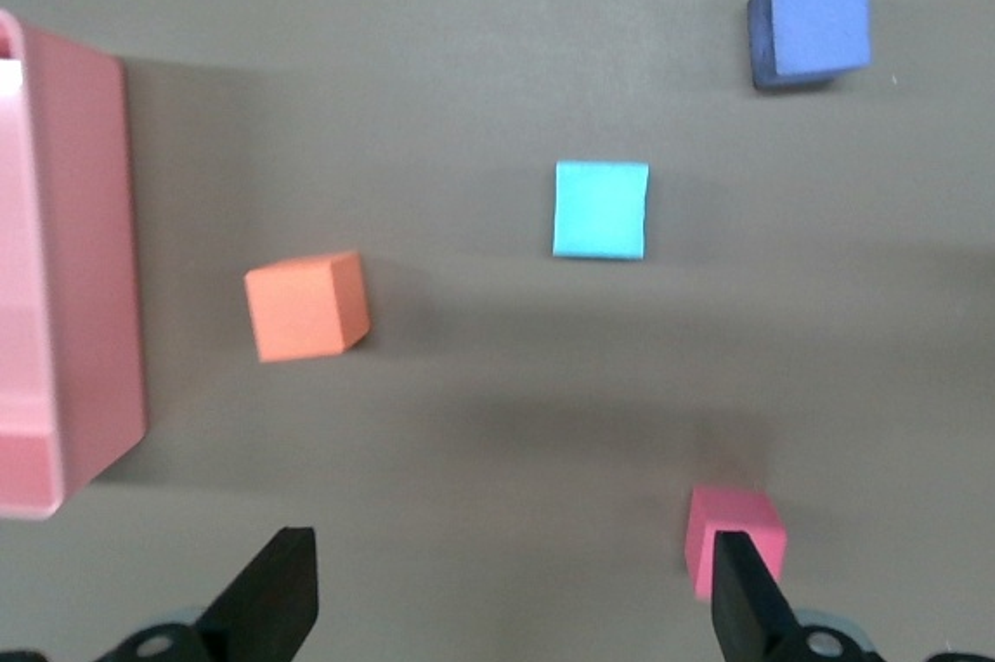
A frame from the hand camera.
[request] Which half of the photo would a careless crop have to discard to lose the bottom block seen at 718,508, left or right?
[A] left
[B] right
[reply] B
[request] If you crop this photo from the bottom edge upward, is the bottom block seen at 718,508 the last of the two to be cut away, compared with the top block seen at 806,19?
[A] yes
[B] no
[reply] B
